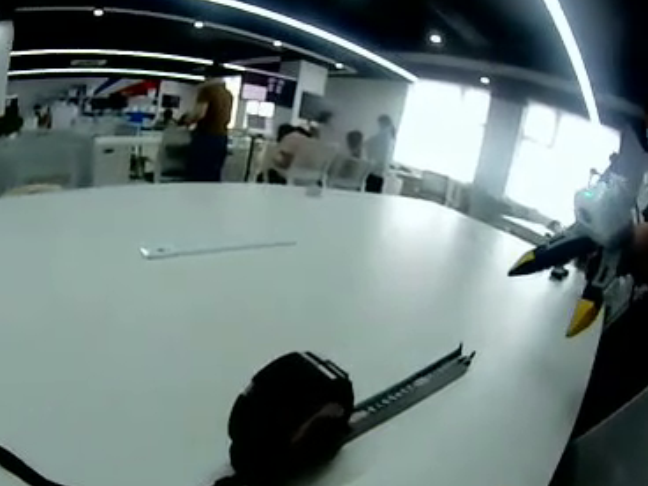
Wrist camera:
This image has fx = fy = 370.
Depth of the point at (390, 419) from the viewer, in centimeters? 30.6 cm.
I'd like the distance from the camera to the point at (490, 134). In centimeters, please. 501.9 cm.
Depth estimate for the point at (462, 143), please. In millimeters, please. 5338 mm.
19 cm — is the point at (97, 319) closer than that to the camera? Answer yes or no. No.
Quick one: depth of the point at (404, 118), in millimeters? 5996 mm.
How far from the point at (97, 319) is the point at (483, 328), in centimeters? 55.0 cm.
